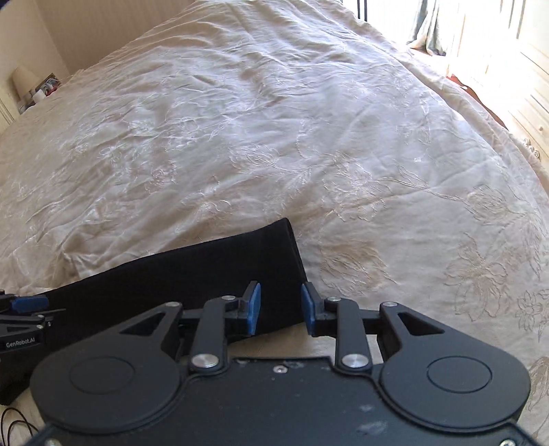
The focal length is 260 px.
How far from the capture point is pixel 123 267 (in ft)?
0.746

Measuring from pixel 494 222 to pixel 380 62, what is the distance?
38.5cm

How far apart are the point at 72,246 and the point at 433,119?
20.97 inches

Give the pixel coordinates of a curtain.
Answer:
(446, 27)

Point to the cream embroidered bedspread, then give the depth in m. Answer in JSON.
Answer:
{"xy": [274, 137], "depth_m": 0.311}

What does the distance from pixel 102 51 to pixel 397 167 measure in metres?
2.447

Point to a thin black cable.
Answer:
(19, 421)

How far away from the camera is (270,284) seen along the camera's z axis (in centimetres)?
19.0

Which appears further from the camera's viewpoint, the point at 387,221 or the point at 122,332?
the point at 387,221

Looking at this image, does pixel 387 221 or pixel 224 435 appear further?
pixel 387 221

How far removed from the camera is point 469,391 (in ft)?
0.118

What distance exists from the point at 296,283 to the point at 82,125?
68.5cm

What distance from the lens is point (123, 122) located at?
16.11 inches

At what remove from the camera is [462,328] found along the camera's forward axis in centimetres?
16.0

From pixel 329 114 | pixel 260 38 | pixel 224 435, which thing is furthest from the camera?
pixel 260 38

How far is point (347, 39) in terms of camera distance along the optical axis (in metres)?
0.506

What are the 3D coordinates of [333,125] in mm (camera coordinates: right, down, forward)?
(67, -130, 311)

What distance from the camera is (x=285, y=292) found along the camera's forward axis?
0.187 meters

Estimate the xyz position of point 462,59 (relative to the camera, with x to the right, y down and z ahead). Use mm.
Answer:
(1311, -1197, 1204)

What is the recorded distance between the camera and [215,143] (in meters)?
0.316
